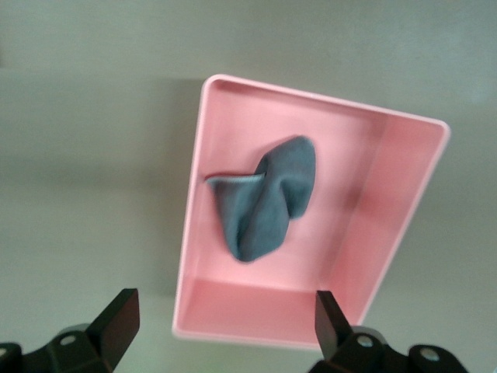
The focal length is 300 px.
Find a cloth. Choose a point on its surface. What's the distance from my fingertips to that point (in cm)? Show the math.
Where the fingertips would meet: pixel (230, 297), depth: about 16.4 cm
Cloth: pixel (268, 198), depth: about 37.3 cm
Forward = object depth - fingertip depth = 37.3 - 16.4 = 20.9 cm
Right of the fingertips: about 3.3 cm
Down from the fingertips: about -4.6 cm
Total distance = sqrt(forward^2 + right^2 + down^2) = sqrt(20.9^2 + 3.3^2 + (-4.6)^2) = 21.7 cm
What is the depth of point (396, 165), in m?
0.361
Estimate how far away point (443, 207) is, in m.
0.445
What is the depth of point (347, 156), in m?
0.405
